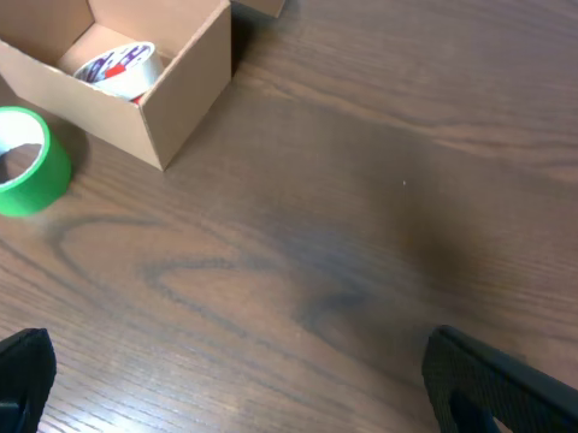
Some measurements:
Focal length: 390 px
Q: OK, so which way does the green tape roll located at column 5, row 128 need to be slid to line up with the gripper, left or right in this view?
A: right
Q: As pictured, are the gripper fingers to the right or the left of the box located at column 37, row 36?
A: right
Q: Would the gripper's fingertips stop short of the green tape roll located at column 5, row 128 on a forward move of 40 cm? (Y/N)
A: N
